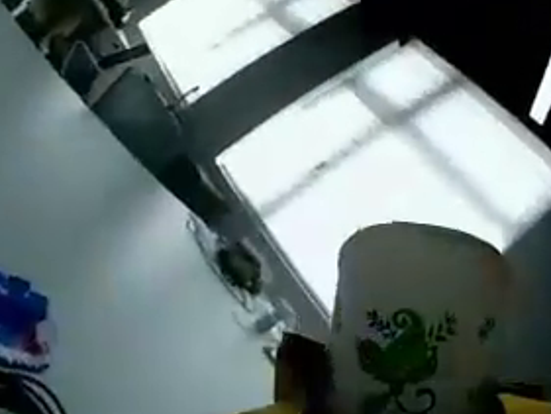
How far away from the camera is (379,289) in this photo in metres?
0.10

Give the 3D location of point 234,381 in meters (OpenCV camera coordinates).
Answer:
(-0.101, 0.347, 0.794)

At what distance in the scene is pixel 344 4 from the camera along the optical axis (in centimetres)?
337.5

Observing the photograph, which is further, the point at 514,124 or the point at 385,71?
the point at 385,71

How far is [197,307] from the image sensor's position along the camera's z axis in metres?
0.93

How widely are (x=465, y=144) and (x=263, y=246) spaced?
1466 mm

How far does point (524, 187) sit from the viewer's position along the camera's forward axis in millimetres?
2239

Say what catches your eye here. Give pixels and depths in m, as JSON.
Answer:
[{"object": "white table", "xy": [138, 303], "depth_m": 0.664}]

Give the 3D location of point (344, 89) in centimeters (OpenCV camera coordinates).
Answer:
(47.5, -86.4, 293.8)

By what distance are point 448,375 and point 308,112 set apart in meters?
2.93

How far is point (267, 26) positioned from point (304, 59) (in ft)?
2.10

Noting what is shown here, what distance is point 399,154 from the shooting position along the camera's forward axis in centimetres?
259.9

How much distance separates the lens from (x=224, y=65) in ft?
11.07

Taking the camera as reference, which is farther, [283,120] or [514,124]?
[283,120]

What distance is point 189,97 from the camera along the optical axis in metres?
3.28

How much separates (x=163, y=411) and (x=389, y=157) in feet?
7.78

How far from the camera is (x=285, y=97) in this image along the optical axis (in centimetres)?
302.2

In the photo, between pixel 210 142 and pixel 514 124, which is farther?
pixel 210 142
